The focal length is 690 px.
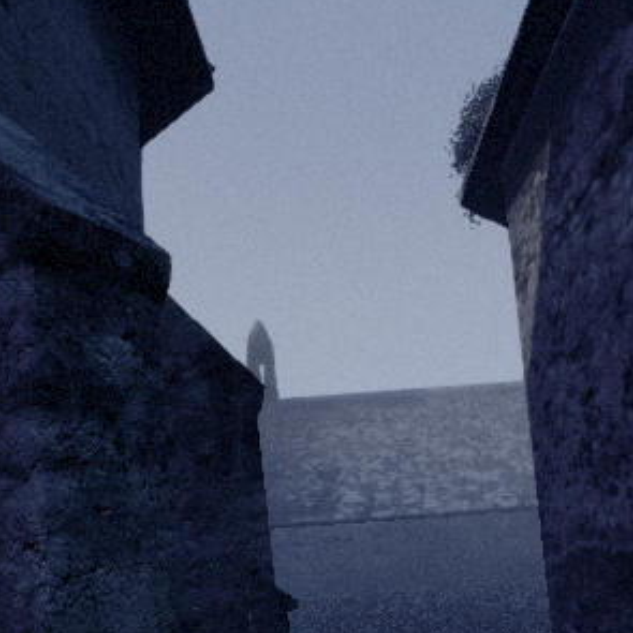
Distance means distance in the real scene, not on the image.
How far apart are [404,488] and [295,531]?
16.1 ft

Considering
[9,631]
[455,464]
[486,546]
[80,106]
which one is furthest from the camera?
[455,464]

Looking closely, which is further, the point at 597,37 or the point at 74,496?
the point at 597,37

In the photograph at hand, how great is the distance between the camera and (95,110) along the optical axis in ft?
18.5

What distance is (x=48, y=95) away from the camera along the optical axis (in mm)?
4721

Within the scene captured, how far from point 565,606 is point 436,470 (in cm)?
2169

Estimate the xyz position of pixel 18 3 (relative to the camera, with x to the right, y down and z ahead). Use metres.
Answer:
(-1.75, -1.77, 4.46)

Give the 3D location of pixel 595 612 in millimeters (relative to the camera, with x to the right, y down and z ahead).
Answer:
(2772, 2960, 6359)

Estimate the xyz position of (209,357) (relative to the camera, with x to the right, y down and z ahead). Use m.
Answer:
(-0.92, 0.40, 5.93)

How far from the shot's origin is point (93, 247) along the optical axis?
9.09 ft

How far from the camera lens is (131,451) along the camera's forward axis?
272cm

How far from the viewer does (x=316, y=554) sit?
26.2m

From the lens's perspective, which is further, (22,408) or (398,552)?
(398,552)

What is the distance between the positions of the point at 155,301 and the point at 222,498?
9.87 ft

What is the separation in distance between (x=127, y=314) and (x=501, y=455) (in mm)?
28281

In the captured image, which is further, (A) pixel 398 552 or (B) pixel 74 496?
(A) pixel 398 552

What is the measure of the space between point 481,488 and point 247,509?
23588 mm

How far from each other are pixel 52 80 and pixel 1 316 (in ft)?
8.97

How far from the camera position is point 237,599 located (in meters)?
5.39

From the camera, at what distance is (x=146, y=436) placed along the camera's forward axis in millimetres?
2812

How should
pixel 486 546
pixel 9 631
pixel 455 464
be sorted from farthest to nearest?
pixel 455 464 → pixel 486 546 → pixel 9 631

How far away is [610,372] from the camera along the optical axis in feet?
19.6

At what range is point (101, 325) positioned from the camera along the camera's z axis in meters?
2.79
